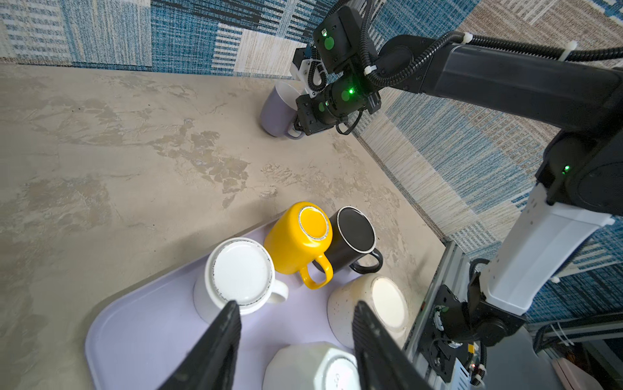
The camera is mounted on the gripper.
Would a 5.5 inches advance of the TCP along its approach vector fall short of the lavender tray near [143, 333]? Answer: Nope.
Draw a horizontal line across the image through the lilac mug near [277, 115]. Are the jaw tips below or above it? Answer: Below.
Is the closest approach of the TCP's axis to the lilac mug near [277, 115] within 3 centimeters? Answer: Nope.
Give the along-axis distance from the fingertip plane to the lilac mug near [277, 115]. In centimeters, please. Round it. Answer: 45
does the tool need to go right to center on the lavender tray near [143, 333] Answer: Nope.
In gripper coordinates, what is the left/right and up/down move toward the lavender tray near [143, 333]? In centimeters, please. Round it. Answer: left: 17; down: 16
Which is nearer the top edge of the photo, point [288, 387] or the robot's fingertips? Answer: The robot's fingertips.
